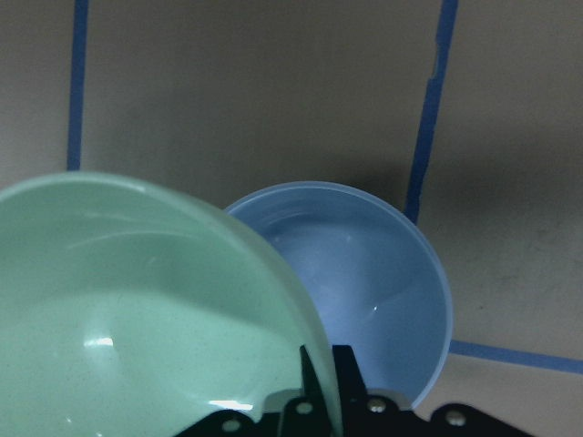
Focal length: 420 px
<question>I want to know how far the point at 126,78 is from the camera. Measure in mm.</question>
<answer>287 mm</answer>
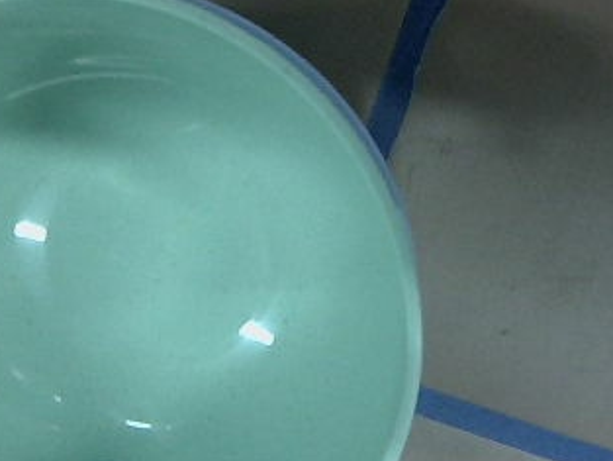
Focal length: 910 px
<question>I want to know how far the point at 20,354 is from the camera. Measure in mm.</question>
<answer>263 mm</answer>
